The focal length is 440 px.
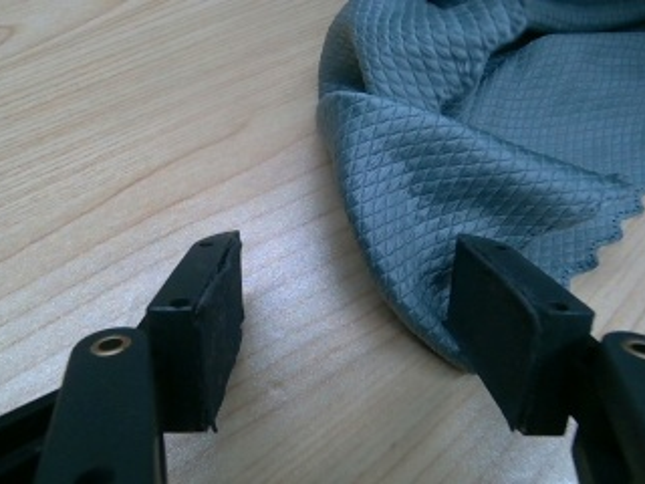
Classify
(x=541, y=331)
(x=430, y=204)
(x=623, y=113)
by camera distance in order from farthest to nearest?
(x=623, y=113)
(x=430, y=204)
(x=541, y=331)

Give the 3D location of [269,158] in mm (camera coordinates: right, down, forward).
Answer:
(-17, -26, 135)

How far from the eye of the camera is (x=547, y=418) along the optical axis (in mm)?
70

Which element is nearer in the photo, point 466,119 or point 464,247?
point 464,247

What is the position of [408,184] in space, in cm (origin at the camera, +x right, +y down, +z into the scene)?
(1.8, -1.2, 9.2)

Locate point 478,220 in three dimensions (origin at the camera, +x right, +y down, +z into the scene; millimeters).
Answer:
(34, -5, 96)

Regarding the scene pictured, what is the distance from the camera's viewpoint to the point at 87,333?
103mm

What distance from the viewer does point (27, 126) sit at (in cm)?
13.7

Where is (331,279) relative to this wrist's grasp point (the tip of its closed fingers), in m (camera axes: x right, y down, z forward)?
(-0.003, 0.002, 0.001)

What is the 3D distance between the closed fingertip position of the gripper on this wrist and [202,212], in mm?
43

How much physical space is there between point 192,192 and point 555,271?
97 millimetres

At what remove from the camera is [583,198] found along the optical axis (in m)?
0.093

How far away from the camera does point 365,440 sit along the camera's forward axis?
95mm

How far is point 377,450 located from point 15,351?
8.7 centimetres

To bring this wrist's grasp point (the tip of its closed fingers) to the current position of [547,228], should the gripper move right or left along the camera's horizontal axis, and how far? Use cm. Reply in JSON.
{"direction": "right", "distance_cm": 4.5}

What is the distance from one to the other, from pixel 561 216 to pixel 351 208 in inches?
1.80

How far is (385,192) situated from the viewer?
0.090 meters

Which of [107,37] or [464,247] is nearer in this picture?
[464,247]

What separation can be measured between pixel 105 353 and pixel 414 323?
0.190 feet

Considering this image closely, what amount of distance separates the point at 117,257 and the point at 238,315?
41mm

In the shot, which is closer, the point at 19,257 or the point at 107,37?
the point at 19,257

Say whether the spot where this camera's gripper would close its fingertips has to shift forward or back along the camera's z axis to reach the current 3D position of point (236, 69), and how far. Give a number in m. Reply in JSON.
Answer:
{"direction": "forward", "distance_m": 0.042}

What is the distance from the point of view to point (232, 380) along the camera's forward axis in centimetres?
10.0

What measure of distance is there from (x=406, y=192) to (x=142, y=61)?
11.8cm

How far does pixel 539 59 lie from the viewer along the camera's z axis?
153 mm

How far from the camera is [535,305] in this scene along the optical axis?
0.221 feet

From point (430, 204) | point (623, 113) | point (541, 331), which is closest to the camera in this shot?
point (541, 331)
